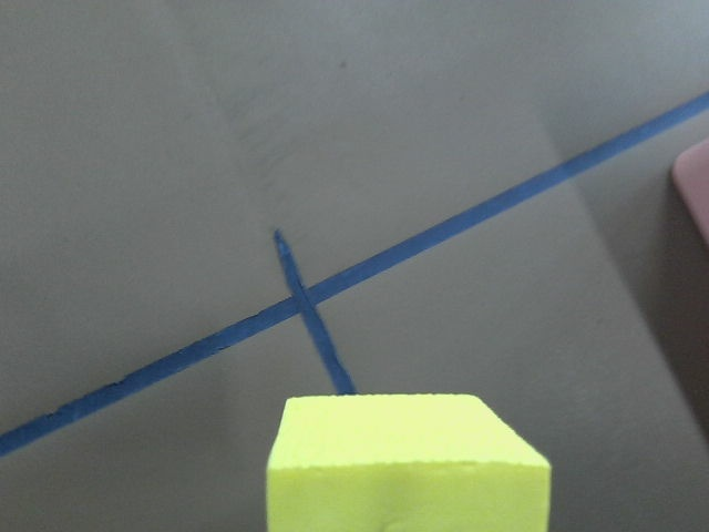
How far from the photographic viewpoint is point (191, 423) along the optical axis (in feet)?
0.853

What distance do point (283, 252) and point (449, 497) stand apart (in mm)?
193

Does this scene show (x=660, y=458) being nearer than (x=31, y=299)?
No

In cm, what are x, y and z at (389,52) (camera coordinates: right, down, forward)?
(2.0, -12.7, 30.1)

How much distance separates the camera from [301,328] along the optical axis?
27.4 cm

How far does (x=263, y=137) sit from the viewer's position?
0.931 ft

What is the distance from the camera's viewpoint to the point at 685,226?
0.314 metres

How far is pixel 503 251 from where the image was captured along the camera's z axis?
0.296 m

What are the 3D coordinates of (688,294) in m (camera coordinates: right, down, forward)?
(0.201, 0.015, 0.309)

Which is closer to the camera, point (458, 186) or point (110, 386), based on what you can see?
point (110, 386)

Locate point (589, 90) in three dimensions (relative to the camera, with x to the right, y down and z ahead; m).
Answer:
(0.145, -0.110, 0.318)

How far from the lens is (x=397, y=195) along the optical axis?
0.956 ft

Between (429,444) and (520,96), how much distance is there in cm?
25.8

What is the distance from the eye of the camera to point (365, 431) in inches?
4.69

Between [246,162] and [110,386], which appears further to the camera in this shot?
[246,162]

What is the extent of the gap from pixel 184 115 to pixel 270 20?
0.245 feet

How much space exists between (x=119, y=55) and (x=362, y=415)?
24.8 centimetres

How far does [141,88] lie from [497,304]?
229 mm

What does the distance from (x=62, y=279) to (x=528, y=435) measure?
0.852 feet

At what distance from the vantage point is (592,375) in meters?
0.295

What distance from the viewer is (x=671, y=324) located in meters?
0.306
